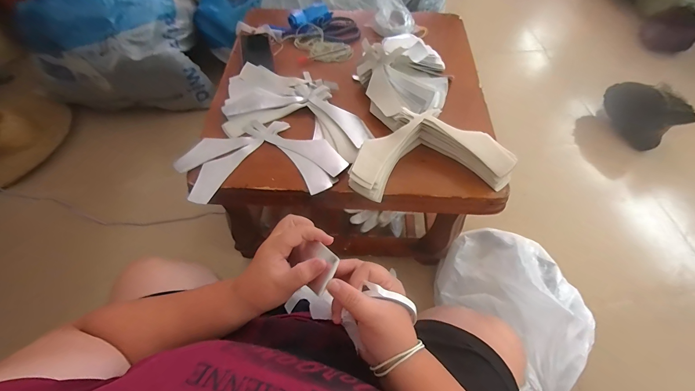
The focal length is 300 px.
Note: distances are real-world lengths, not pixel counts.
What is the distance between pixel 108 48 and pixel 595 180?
179.7 cm

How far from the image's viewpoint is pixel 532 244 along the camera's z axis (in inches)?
31.06

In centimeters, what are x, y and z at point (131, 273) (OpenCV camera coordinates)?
(-37.1, 13.3, 51.4)

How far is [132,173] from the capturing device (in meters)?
1.165

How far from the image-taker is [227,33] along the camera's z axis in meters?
1.161

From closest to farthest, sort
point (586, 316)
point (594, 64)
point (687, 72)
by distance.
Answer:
1. point (586, 316)
2. point (687, 72)
3. point (594, 64)

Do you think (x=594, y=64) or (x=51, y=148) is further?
(x=594, y=64)

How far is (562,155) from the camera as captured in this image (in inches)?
50.24

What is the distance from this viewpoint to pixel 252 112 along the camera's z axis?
0.641 m

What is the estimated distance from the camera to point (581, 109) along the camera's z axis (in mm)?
1417

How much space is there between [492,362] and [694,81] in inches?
77.18

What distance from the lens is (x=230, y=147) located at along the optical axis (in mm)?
603

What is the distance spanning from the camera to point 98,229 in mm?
1000

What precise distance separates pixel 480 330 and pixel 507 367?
60 millimetres

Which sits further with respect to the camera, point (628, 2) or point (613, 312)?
point (628, 2)

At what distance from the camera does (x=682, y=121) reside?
1.060 meters

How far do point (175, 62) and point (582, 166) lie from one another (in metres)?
1.674

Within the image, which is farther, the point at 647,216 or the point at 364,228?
the point at 647,216

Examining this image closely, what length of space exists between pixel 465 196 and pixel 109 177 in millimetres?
1249

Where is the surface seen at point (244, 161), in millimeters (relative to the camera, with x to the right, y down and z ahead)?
(-200, -65, 582)

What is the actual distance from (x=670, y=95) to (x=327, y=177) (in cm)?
131.2

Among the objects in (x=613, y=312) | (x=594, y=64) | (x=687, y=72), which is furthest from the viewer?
(x=594, y=64)

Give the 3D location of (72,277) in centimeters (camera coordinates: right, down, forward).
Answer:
(-98.4, 29.5, 107.1)
